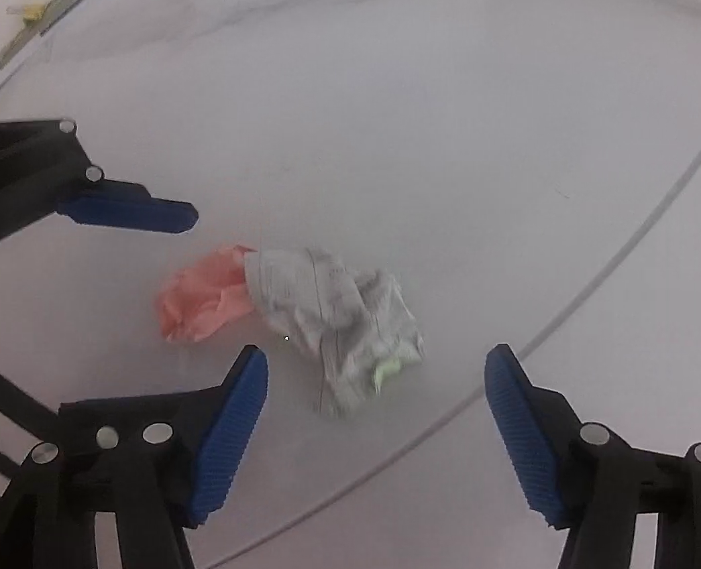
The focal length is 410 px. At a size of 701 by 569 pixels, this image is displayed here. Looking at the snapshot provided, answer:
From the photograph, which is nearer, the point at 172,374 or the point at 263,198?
the point at 172,374

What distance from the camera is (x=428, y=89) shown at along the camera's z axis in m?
0.19

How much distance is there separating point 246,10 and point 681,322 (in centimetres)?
33.9

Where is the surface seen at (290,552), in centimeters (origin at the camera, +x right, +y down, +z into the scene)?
(-2.5, 10.5, 13.7)

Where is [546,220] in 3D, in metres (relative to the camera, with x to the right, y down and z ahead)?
(0.082, -0.026, 0.158)

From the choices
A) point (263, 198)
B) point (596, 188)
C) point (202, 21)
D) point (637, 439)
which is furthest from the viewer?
point (202, 21)

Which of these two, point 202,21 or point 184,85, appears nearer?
point 184,85

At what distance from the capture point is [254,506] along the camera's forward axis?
14.6cm

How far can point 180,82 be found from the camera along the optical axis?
242 mm

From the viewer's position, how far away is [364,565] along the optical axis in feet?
0.43

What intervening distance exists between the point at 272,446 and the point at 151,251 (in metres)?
0.12

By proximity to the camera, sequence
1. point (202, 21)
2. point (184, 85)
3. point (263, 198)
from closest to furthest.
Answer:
point (263, 198) → point (184, 85) → point (202, 21)

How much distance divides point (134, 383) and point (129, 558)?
0.472ft

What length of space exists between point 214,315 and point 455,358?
97 millimetres

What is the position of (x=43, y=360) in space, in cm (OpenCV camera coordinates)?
(-18.1, 4.9, 19.2)

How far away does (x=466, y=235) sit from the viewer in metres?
0.16

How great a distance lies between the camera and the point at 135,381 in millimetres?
174

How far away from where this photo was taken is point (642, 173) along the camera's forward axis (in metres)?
0.15

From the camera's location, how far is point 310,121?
202 mm

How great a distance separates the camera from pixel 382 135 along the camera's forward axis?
18.9cm

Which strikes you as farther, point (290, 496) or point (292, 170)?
point (292, 170)

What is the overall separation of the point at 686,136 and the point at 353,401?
0.694 feet
